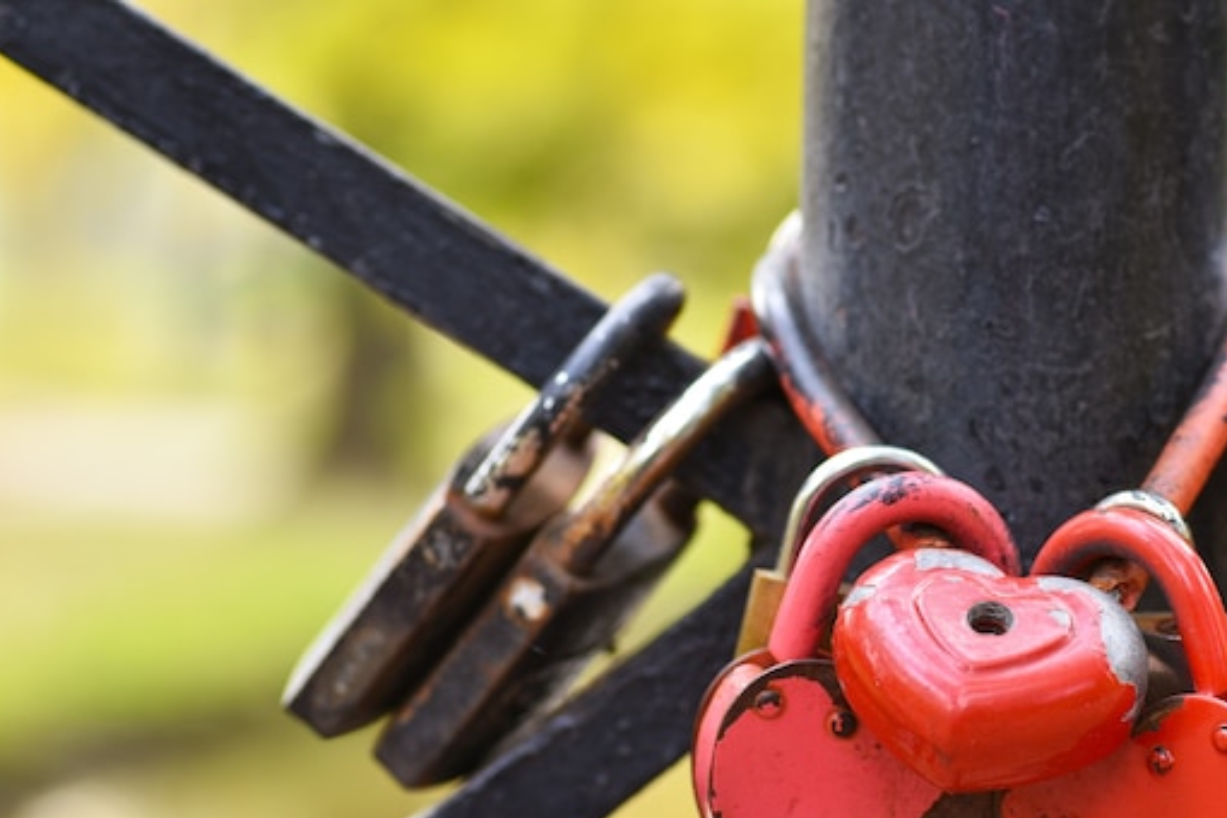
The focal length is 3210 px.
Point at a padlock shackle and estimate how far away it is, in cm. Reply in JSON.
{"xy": [867, 525], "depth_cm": 53.8}
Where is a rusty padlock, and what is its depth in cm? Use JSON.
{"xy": [833, 773], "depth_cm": 54.1}
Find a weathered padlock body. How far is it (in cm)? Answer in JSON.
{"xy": [472, 530], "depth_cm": 60.9}
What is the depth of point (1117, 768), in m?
0.530
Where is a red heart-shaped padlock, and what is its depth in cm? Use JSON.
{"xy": [963, 643], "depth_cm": 51.2}
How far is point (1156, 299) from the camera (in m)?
0.574
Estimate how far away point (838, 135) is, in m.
0.581
